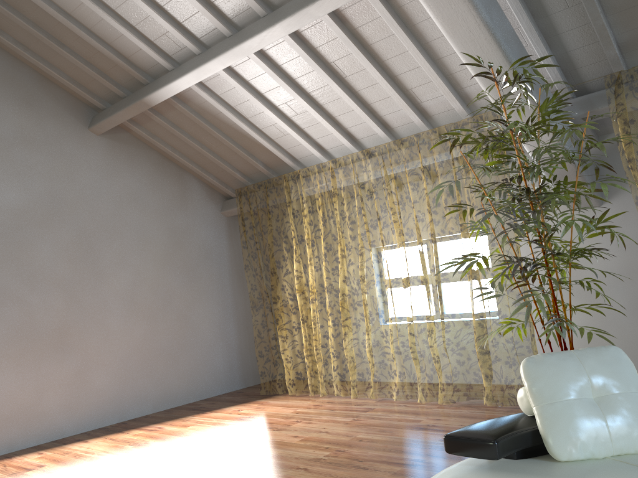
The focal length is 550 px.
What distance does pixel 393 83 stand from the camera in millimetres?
4959

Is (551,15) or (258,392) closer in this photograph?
(551,15)

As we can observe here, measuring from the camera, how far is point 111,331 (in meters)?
6.05

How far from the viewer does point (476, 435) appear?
2.25 meters

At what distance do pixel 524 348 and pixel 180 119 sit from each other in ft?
29.2

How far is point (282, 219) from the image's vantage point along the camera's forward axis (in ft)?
56.5

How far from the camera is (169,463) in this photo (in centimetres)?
418

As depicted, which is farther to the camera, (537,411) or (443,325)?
(443,325)

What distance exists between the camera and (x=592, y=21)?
3.95 metres

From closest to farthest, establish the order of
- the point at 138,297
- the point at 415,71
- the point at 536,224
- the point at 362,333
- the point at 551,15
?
the point at 536,224 → the point at 551,15 → the point at 415,71 → the point at 138,297 → the point at 362,333

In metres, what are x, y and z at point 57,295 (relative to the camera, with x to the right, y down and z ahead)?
(-2.68, 0.58, 5.66)

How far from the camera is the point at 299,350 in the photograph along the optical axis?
1651cm

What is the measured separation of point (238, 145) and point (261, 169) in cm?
45

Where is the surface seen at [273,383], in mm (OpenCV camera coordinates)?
(-1375, 4349, 16587)

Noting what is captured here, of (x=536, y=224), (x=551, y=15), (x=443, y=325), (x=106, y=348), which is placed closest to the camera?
(x=536, y=224)

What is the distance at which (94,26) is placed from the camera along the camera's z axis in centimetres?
506

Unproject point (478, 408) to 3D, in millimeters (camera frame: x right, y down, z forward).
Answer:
(1381, 1473, 4795)

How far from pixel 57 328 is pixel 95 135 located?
7.12 ft

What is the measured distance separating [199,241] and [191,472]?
3.68 m

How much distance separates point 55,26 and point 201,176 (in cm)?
253

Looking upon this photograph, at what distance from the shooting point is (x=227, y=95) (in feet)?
18.3

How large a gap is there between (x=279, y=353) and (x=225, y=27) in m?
13.7
